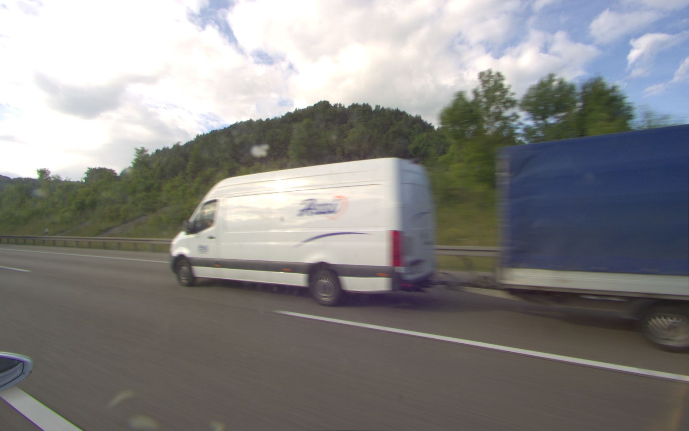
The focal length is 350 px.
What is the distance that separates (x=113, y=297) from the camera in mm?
7434

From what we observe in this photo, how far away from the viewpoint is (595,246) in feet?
14.3

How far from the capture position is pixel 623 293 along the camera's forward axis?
13.9ft

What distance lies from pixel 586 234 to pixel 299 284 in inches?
185

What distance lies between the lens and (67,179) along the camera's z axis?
202ft

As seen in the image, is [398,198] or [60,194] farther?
[60,194]

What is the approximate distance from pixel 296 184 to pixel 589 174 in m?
4.78

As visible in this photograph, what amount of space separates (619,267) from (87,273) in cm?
1317

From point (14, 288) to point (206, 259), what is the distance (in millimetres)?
4657

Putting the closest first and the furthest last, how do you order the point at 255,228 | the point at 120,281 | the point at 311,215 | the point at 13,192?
the point at 311,215 → the point at 255,228 → the point at 120,281 → the point at 13,192

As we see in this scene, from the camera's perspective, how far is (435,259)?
5409 mm

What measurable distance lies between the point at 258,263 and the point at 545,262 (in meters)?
5.24

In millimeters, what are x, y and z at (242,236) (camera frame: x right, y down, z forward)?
(-2186, 302, 7523)

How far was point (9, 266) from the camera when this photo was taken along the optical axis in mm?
13119

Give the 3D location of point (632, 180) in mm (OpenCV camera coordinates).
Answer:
(3430, -473, 4205)

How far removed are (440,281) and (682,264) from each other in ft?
8.98

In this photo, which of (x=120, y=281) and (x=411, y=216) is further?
(x=120, y=281)

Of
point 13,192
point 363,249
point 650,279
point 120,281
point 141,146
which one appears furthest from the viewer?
point 13,192

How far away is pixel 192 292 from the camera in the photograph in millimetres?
7859

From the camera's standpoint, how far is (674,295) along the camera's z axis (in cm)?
397

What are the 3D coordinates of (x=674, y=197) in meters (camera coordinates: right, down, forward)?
(3.72, -0.27, 3.97)

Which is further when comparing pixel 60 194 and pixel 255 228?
pixel 60 194

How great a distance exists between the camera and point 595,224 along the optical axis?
171 inches
